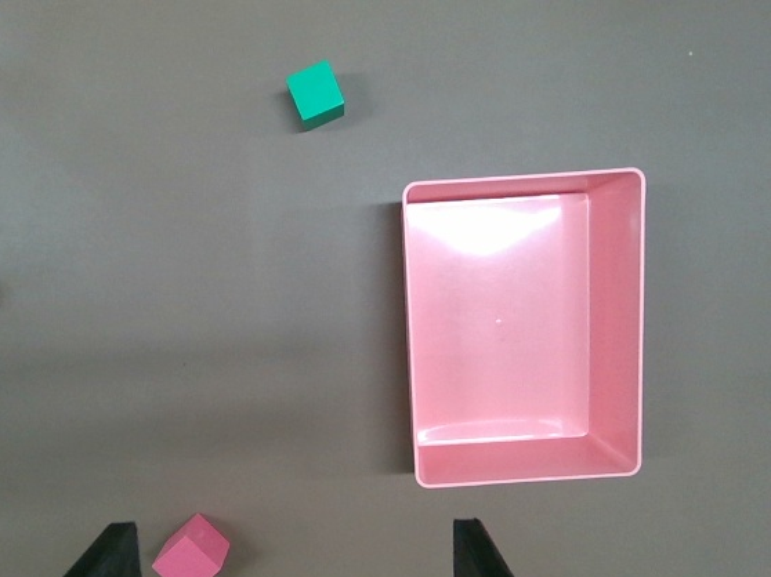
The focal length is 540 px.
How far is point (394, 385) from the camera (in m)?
0.662
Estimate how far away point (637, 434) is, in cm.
56.8
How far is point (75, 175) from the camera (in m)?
0.631
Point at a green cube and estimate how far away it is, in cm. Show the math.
Pixel: (314, 94)
Opposite edges: (305, 69), (327, 122)
Span in pixels = √((327 - 305)² + (122 - 69)²) = 57 px
Actual span ≈ 5.9 cm
Distance from the camera = focal length × actual span / span in pixels = 540 × 5.9 / 57 = 55.9 cm
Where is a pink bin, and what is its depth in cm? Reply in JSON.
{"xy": [524, 326], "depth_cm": 64.8}
